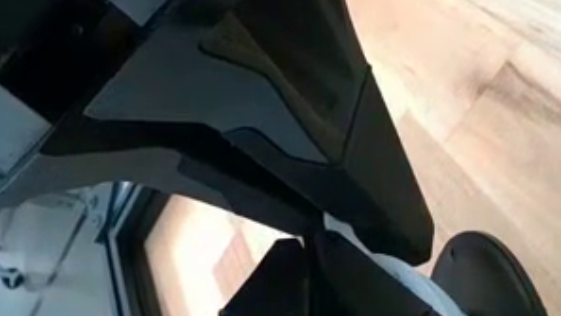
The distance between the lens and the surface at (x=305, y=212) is 13.1 centimeters.
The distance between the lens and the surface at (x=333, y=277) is 8.5 centimeters.
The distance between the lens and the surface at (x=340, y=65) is 13.4 centimeters.
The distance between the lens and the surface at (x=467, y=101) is 20.4 centimeters.
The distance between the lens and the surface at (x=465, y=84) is 20.6 centimeters.
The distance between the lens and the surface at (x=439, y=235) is 19.9 centimeters.
